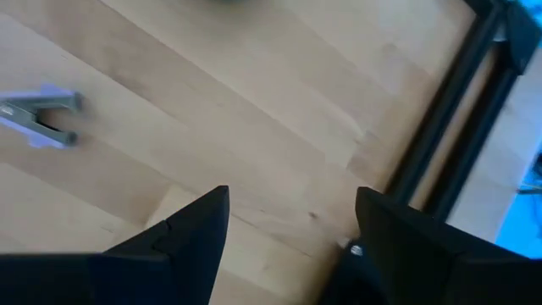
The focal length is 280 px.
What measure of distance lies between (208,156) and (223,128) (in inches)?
1.09

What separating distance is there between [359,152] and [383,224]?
207 mm

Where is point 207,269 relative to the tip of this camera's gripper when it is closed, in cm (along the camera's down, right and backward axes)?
(1.7, -2.9, 2.8)

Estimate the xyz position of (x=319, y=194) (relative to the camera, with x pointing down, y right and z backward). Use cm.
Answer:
(4.2, 5.0, -27.3)

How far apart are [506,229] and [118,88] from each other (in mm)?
483

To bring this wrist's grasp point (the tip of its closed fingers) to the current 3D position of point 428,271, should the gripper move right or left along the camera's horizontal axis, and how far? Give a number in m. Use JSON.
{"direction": "right", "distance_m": 0.028}

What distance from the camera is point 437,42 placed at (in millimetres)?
307

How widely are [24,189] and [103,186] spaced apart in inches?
2.10

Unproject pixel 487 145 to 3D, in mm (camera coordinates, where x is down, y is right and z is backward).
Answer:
(-7, 265, -332)

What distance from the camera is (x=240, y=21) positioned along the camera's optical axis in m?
0.247

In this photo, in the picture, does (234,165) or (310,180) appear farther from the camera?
(310,180)

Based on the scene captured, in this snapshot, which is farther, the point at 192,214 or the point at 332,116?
the point at 332,116

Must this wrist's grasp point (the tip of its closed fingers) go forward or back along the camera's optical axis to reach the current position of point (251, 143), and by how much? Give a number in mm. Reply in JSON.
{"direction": "forward", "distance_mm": 144}

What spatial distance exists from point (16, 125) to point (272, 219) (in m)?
0.210

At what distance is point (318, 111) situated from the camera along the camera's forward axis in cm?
27.0

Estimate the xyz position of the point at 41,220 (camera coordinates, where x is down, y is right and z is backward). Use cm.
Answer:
(5.3, -17.5, -21.0)

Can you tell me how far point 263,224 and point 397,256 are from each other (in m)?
0.189

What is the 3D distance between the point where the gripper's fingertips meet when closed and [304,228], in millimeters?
172

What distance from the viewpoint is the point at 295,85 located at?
263 mm

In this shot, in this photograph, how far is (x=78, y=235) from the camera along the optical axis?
0.713ft

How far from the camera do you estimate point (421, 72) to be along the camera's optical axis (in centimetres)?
30.3

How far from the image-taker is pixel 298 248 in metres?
0.269

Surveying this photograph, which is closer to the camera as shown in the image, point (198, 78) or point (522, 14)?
point (198, 78)

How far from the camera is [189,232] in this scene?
6.8 cm

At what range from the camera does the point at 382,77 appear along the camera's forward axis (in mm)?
289

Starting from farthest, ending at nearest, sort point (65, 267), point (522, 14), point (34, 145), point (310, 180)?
point (522, 14) → point (310, 180) → point (34, 145) → point (65, 267)

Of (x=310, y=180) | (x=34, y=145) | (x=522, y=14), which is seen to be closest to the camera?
(x=34, y=145)
